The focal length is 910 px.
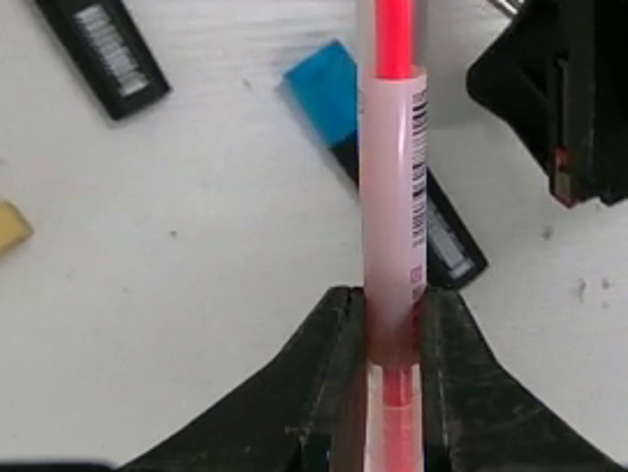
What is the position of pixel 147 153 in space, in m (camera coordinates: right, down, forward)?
(-0.059, -0.030, 0.339)

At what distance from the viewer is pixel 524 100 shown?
29.3 cm

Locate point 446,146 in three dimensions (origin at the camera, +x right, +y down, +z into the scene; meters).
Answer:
(0.053, -0.035, 0.353)

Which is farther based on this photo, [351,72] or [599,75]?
[351,72]

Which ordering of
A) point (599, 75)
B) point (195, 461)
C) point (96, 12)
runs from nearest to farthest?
point (195, 461) < point (599, 75) < point (96, 12)

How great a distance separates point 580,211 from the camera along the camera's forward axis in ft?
1.182

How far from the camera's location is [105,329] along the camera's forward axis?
0.335 meters

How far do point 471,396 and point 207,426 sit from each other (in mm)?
27

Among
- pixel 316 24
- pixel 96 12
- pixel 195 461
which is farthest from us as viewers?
pixel 316 24

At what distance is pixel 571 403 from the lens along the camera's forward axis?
0.357m

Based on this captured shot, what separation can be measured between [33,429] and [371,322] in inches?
8.75

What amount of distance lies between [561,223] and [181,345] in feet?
0.510

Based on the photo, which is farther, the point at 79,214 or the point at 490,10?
the point at 490,10

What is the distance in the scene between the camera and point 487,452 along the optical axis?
8.0cm

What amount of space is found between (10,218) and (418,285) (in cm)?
20.6

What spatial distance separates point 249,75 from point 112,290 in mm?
93

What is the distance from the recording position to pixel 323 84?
1.094 feet

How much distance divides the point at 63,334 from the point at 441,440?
10.56 inches

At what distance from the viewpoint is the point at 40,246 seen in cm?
33.3

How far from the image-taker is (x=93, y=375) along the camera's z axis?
33.4 centimetres

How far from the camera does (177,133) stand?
0.340m

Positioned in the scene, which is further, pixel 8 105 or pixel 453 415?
pixel 8 105

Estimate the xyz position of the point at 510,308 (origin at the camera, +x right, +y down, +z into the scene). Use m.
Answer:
(0.079, 0.029, 0.355)
